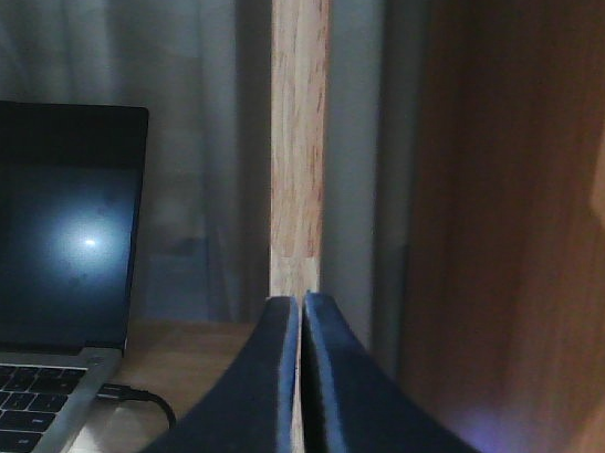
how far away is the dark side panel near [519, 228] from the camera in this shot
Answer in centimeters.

40.2

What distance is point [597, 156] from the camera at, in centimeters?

31.9

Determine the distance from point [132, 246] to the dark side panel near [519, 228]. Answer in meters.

0.323

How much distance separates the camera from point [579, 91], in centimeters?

33.4

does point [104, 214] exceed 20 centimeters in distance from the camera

Yes.

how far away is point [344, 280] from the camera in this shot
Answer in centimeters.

66.0

